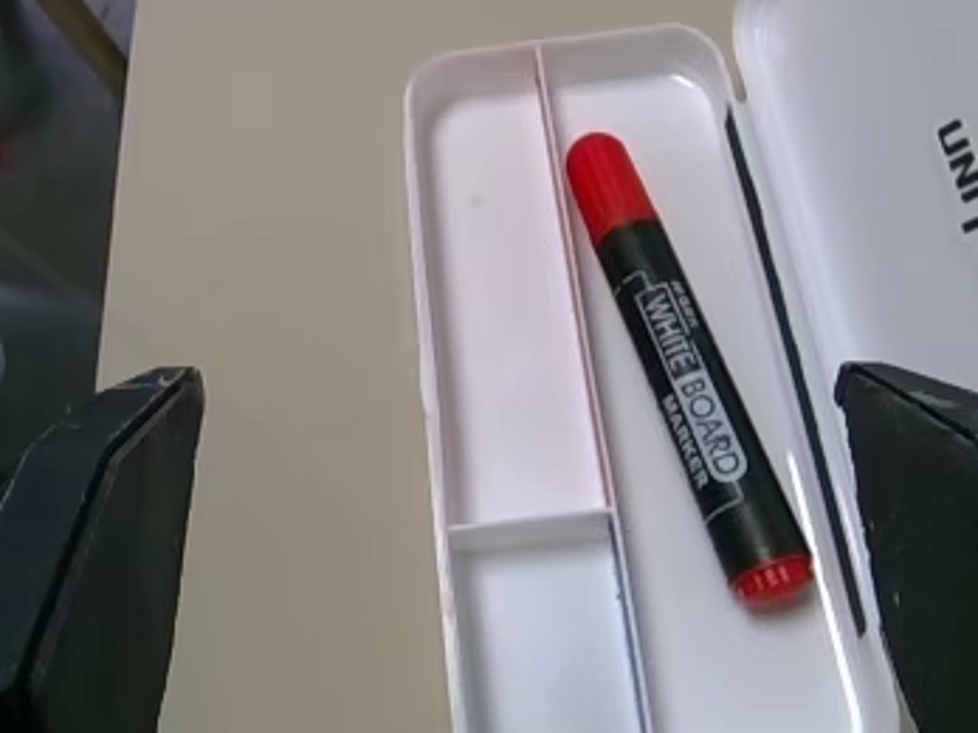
the red-and-black marker how wide
Give it in cm. Reply in plain English. -> roughly 1.6 cm
What depth would a depth sensor at the camera report for the lid in cm? Reply in plain English. -> About 22.4 cm.
